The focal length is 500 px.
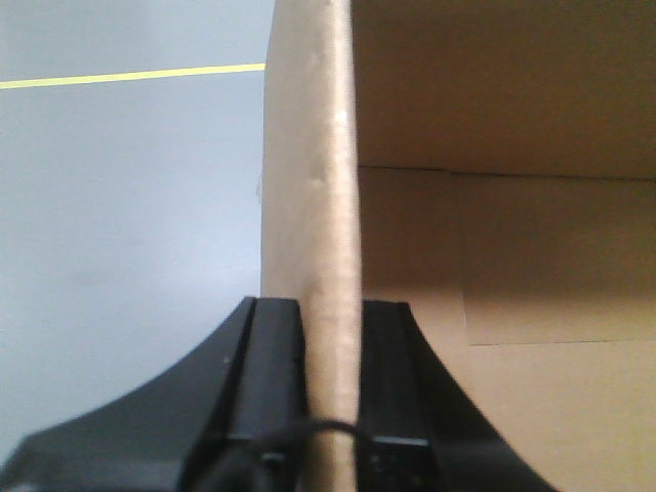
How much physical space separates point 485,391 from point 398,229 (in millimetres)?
119

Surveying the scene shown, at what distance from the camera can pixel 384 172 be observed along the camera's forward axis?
36.3 centimetres

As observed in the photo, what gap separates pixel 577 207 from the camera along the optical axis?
38.1cm

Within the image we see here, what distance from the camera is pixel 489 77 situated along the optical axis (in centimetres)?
25.8

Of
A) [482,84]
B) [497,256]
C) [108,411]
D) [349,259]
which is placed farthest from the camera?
[497,256]

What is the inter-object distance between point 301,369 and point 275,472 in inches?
0.78

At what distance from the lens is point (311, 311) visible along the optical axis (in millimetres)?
98

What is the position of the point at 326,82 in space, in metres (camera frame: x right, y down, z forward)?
(0.002, -0.032, 0.113)

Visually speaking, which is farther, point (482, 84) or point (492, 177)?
point (492, 177)

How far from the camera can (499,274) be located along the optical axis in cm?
35.3

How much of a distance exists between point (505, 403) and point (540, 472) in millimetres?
42

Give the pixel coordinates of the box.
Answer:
(312,205)

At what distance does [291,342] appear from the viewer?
95 mm

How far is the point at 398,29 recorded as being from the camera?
0.209 m

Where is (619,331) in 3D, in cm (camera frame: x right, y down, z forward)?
(20.8, 7.4, 35.1)

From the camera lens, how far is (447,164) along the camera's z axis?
34.7cm

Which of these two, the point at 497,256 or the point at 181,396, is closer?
the point at 181,396

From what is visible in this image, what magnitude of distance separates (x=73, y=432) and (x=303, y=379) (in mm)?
39
